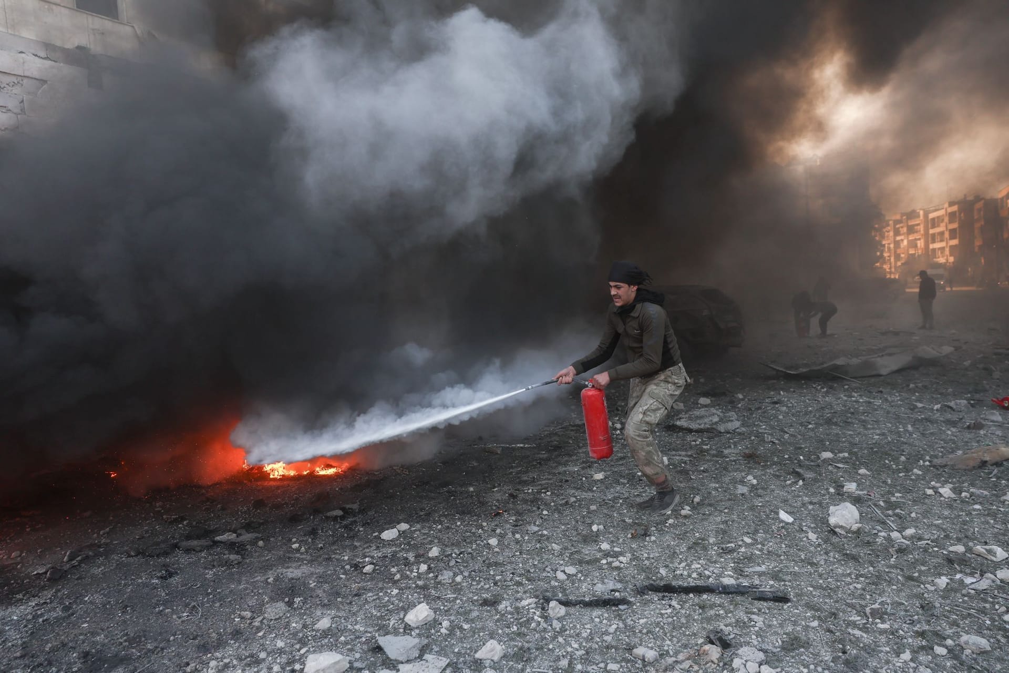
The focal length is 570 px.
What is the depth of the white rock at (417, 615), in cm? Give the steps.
Edge pixels: (406, 623), (428, 606)
Physical size: about 13.1 cm
Size in pixels = sqrt((428 - 406)^2 + (623 - 606)^2) = 28 px
Distance from the camera = focal length * physical size / size in pixels = 570 * 13.1 / 28 = 266.7 cm
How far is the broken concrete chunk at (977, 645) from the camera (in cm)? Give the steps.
Edge pixels: (959, 639), (991, 649)
Physical size: about 13.3 cm
Size in pixels = sqrt((991 - 959)^2 + (649 - 639)^2) = 34 px
Distance from the camera = focal length * physical size / size in pixels = 570 * 13.3 / 34 = 223.0 cm
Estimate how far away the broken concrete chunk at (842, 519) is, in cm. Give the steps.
Edge pixels: (827, 518), (859, 518)
Physical size: about 18.9 cm
Size in pixels = 859 - 827 = 32 px
Distance from the camera = focal length * physical size / size in pixels = 570 * 18.9 / 32 = 336.7 cm
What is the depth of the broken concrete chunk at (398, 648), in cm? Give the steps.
Edge pixels: (377, 641), (424, 642)
Physical size: about 20.5 cm
Size in pixels = sqrt((424 - 377)^2 + (642 - 641)^2) = 47 px
Distance from the camera = focal length * physical size / size in pixels = 570 * 20.5 / 47 = 248.6 cm
